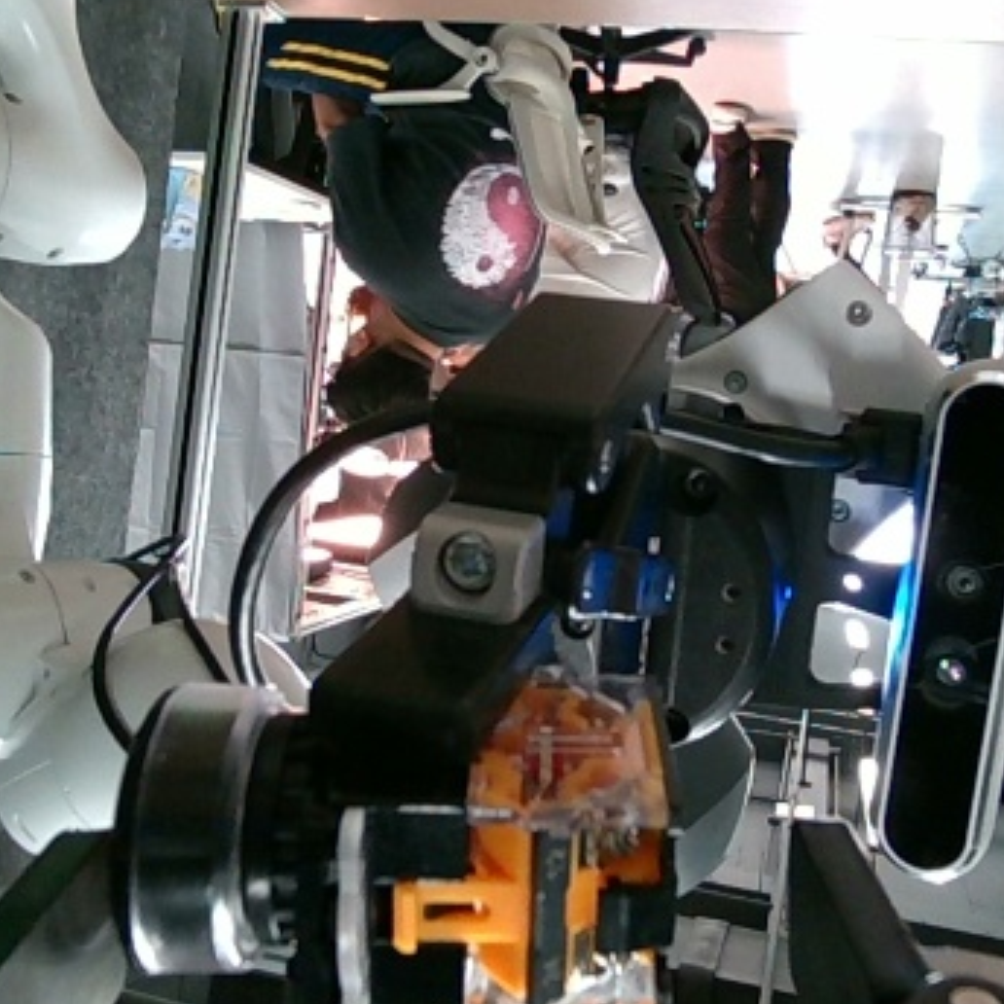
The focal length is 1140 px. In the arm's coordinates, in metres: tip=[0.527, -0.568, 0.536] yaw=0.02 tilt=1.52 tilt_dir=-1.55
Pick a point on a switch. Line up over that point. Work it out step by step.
Switch: pixel (538, 879)
Going straight down, the gripper lands at: (477, 667)
Error right in the picture ≈ 0.010 m
Error up in the picture ≈ 0.023 m (measured parallel to the ground, though from here the point appears below the landing spot)
Picture right, in the arm's axes = (cos(yaw), sin(yaw)) = (cos(0.02), sin(0.02)) = (1.000, 0.020)
Picture up, in the arm's axes = (-sin(yaw), cos(yaw)) = (-0.020, 1.000)
Move = error right * picture right + error up * picture up = 0.010 * (1.000, 0.020) + 0.023 * (-0.020, 1.000) = (0.010, 0.023) m
New position = tip + move = (0.527, -0.568) + (0.010, 0.023) = (0.537, -0.545) m
Length of the move = sqrt(0.010^2 + 0.023^2) = 0.025 m
Lined up before the move (within 0.02 m)? 0.025 >= 0.02, so no
